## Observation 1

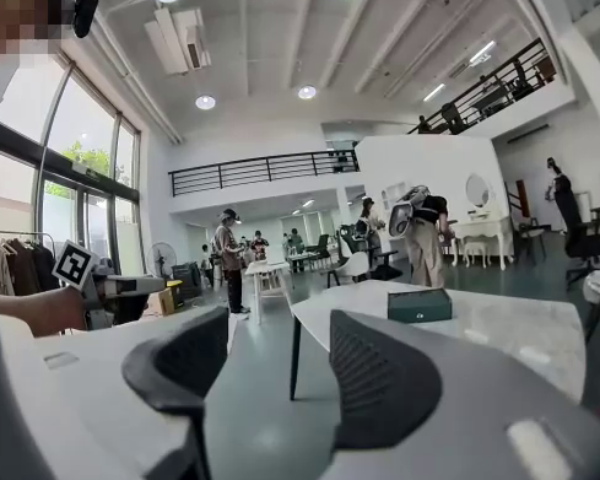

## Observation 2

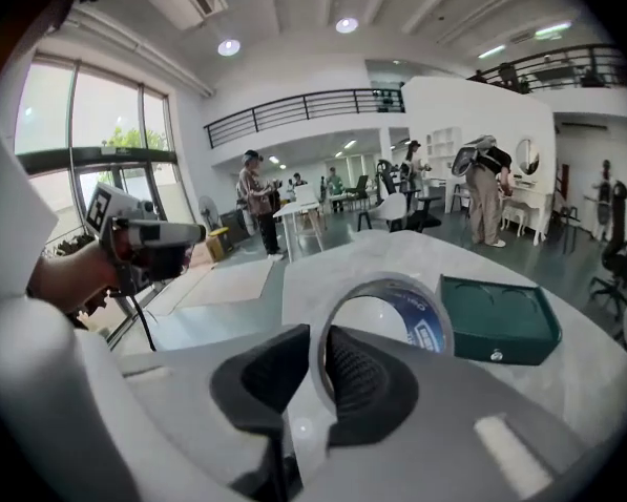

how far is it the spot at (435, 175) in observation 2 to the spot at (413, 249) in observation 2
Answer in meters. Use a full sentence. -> A straight line from the spot at (435, 175) in observation 2 to the spot at (413, 249) in observation 2 would be 4.47 m long.
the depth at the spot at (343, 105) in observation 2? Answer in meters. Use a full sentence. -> The estimated depth of the spot at (343, 105) in observation 2 from the camera is 3.90 m.
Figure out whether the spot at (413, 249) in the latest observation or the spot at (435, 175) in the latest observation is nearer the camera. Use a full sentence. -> From the camera's viewpoint, the closer of the spot at (435, 175) in the latest observation and the spot at (413, 249) in the latest observation is the spot at (413, 249) in the latest observation.
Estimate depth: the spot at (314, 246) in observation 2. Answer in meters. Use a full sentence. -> The distance between the lens and the spot at (314, 246) in observation 2 is 3.09 m.
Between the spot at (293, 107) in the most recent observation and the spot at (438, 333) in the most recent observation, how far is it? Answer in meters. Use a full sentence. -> The spot at (293, 107) in the most recent observation lies at a distance from the spot at (438, 333) in the most recent observation of about 5.94 m.
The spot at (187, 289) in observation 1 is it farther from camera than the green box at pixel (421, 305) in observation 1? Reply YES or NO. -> YES.
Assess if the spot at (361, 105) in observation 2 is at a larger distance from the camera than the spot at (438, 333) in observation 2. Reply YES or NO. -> YES.
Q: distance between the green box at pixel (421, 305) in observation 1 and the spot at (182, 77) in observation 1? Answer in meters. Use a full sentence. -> The 3D distance between the green box at pixel (421, 305) in observation 1 and the spot at (182, 77) in observation 1 comes to 7.28 m.
